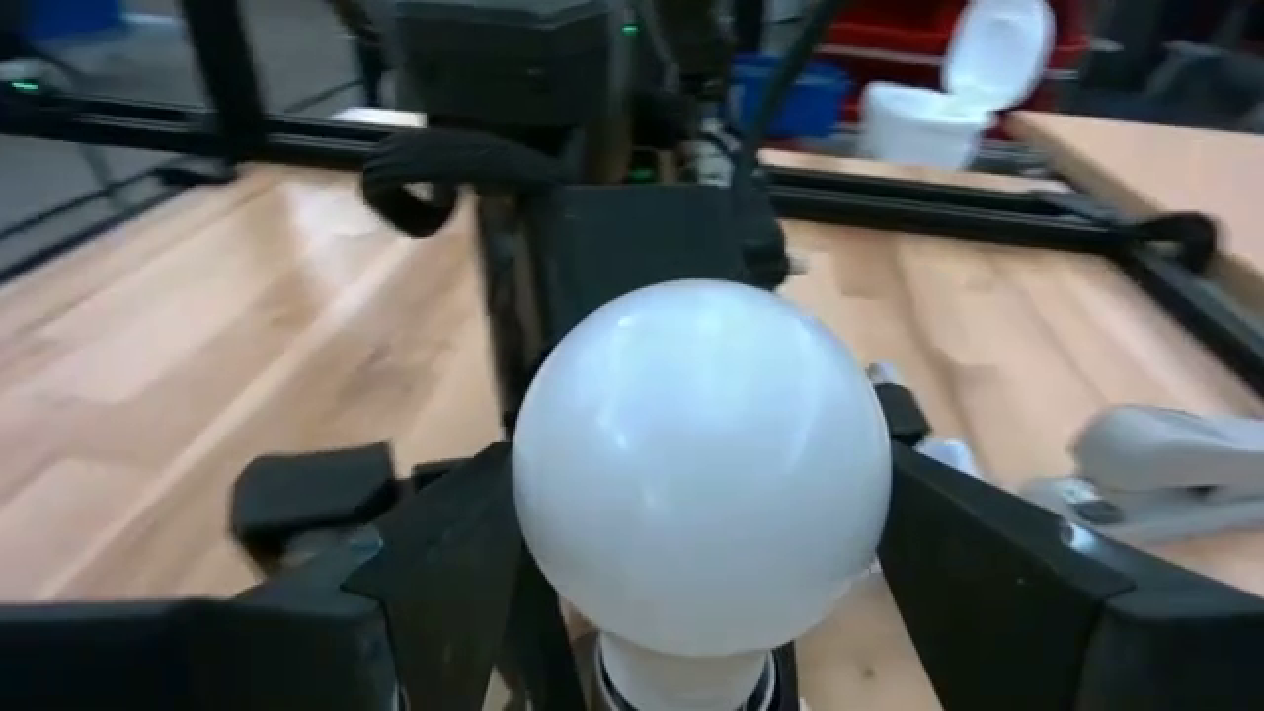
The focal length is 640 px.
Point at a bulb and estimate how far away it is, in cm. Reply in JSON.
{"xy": [704, 447], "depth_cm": 8.3}
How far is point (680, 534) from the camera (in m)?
0.082
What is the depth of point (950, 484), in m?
0.086
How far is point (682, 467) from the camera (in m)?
0.083
